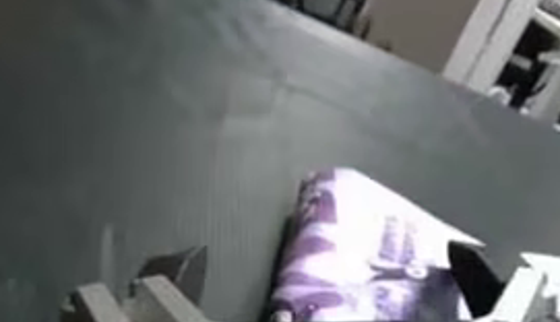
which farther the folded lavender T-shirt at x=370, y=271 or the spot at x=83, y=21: The spot at x=83, y=21
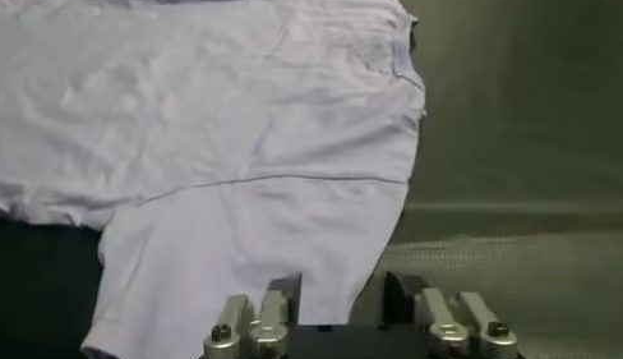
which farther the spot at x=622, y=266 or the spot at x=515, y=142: The spot at x=515, y=142
